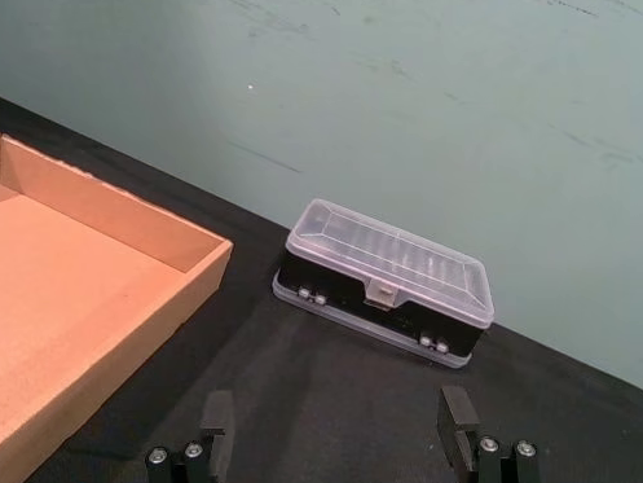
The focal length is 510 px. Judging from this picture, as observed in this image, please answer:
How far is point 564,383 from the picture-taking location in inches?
16.44

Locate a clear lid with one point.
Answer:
(387, 277)

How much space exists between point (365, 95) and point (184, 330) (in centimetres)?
45.9

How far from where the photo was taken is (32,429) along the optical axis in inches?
7.41

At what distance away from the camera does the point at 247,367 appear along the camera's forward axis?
309 mm

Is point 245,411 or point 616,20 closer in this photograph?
point 245,411

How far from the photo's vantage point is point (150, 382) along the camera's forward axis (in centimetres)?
27.2

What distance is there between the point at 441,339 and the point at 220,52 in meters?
0.530

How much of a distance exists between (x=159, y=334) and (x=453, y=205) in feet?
1.648

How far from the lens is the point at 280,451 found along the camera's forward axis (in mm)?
265

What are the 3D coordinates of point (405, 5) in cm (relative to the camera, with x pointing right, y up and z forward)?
(10.2, 28.8, 62.0)

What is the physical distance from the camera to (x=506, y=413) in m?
0.360

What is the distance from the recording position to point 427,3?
2.009 feet

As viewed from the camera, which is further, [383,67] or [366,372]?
[383,67]

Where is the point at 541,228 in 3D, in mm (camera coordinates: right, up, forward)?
(285, 17, 673)

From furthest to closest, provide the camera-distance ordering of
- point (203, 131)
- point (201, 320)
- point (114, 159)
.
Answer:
point (203, 131) → point (114, 159) → point (201, 320)

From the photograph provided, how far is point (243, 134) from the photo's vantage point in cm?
74.6

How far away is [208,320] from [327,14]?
1.557 ft
